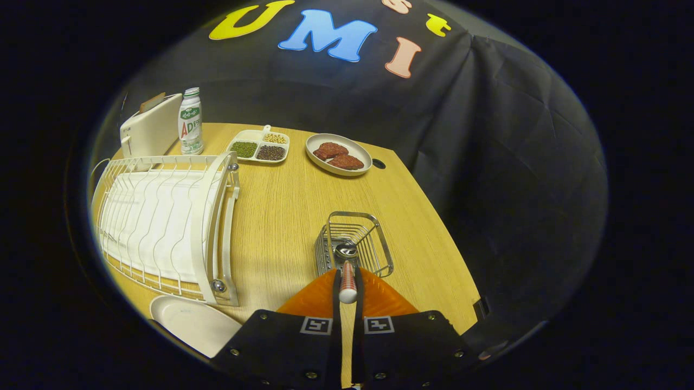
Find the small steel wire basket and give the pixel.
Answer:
[355, 244]

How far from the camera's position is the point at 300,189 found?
37.9 centimetres

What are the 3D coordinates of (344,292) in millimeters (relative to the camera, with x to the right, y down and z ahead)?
(-4, 66, 99)

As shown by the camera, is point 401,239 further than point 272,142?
No

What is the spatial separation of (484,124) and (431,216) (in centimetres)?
65.9

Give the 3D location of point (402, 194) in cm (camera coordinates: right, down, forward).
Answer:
(15.4, -2.7, 51.0)

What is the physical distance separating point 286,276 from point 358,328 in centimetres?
20.4

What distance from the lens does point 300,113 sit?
0.61 m

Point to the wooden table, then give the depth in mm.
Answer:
(281,216), 309 mm

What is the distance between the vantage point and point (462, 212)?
0.79 m

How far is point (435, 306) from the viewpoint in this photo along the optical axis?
265mm

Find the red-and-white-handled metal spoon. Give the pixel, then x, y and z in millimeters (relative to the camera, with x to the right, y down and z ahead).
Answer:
[347,271], at (-3, 64, 133)

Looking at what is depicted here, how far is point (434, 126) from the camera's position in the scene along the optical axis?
82.0 centimetres

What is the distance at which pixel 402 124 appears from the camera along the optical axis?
0.79m

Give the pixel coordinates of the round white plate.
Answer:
(190, 323)

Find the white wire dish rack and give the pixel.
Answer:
(162,227)

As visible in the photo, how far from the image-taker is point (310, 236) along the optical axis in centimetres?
30.0

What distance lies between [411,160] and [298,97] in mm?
740

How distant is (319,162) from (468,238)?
80.3 cm

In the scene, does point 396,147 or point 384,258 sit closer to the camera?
point 384,258

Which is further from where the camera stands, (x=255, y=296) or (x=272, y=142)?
(x=272, y=142)

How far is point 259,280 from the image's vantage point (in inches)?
8.21
